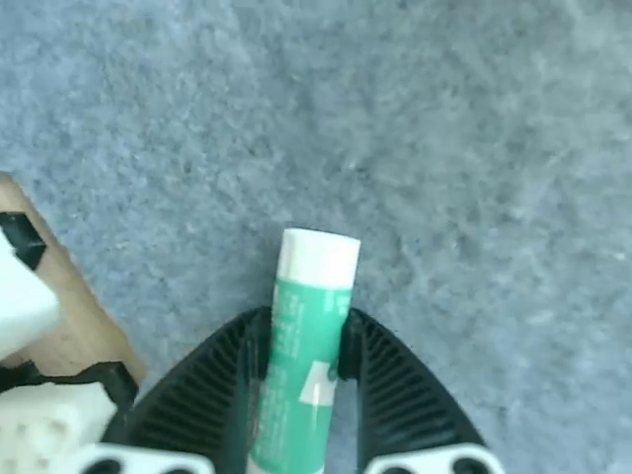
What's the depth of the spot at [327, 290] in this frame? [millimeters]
115 millimeters

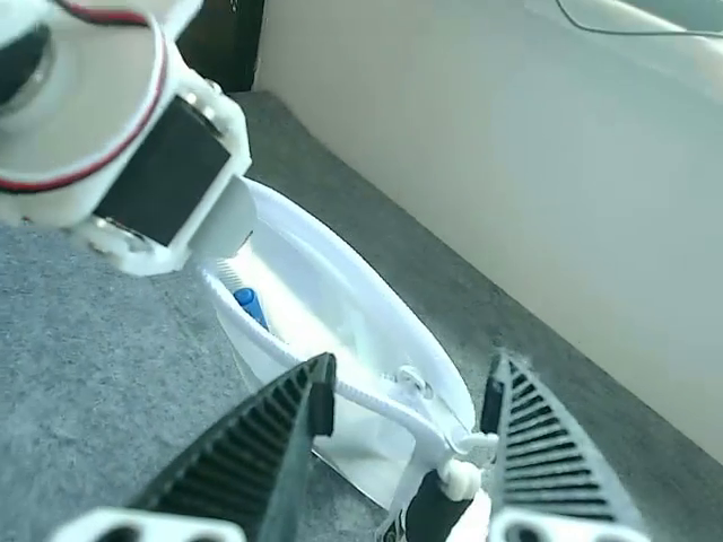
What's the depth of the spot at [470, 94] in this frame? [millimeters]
485 millimeters

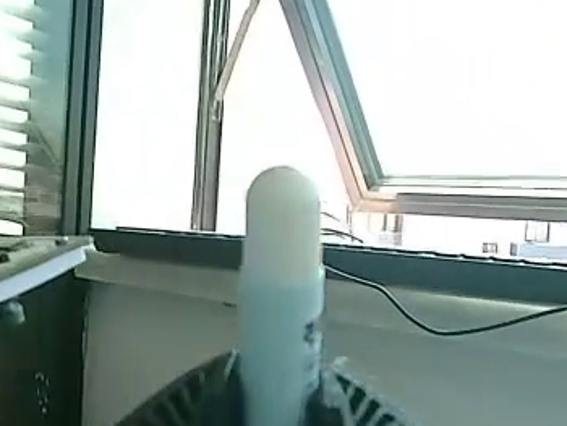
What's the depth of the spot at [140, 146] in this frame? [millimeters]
814 millimeters

